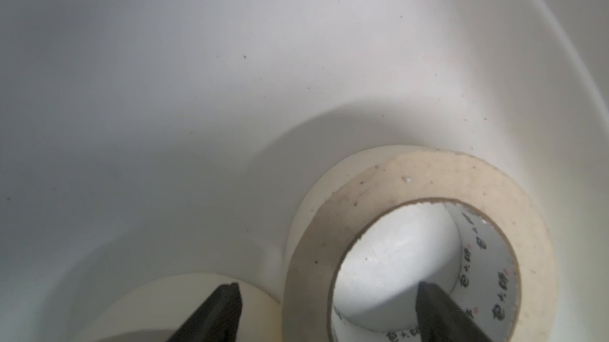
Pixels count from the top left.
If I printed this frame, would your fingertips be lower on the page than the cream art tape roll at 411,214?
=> yes
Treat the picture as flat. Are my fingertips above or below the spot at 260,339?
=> above
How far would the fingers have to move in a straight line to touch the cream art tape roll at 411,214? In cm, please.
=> 6.4 centimetres
